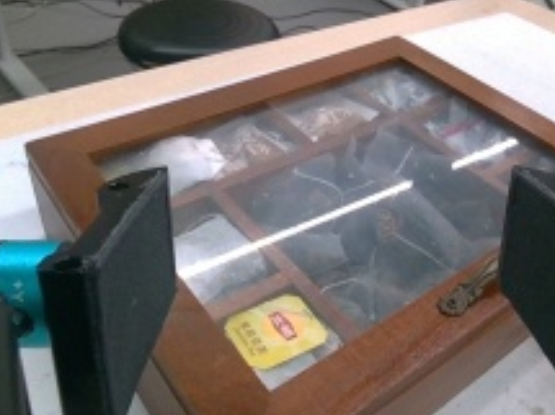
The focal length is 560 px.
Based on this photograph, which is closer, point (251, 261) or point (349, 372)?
point (349, 372)

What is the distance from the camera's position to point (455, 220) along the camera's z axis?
0.264 m

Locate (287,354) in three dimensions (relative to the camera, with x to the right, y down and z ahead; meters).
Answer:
(0.004, 0.052, 0.201)

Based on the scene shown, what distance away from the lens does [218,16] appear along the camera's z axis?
1.113m

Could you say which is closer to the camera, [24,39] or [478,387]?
[478,387]

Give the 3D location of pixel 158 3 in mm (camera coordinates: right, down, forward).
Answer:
(-239, -413, 1132)

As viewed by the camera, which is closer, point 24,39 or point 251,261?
point 251,261

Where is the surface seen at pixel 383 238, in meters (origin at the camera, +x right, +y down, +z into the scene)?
(0.048, 0.014, 0.253)

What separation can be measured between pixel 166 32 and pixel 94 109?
2.138ft

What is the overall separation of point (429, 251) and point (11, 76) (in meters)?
1.607

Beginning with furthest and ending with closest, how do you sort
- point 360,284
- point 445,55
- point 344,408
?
point 445,55 > point 360,284 > point 344,408

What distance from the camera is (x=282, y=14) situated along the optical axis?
2.252 m

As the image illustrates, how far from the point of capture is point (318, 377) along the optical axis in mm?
188

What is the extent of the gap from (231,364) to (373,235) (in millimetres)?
95

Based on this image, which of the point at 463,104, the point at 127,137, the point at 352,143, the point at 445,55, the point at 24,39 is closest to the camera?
the point at 127,137

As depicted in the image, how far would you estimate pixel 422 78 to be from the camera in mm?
365

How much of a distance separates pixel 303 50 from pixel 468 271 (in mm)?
359

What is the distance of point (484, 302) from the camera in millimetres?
218

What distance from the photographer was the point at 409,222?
0.261 meters

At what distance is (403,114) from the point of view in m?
0.336

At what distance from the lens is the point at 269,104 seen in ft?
1.067

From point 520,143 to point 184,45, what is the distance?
79.2 cm

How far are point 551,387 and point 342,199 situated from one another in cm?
13.1
